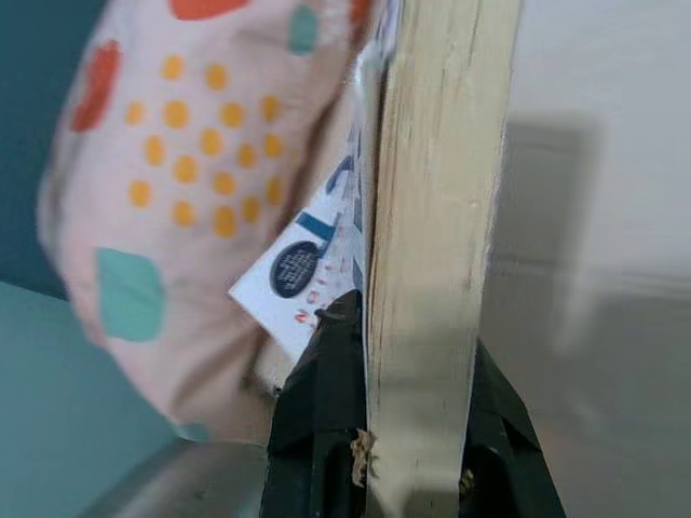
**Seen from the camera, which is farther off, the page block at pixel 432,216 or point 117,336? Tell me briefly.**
Looks like point 117,336.

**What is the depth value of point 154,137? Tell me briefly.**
Its depth is about 24.9 centimeters.

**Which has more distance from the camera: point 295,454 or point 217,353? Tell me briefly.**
That would be point 217,353.

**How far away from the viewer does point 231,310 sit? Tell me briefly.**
26.2 centimeters, roughly.

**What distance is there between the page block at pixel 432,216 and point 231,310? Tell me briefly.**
Around 21.6 centimeters.

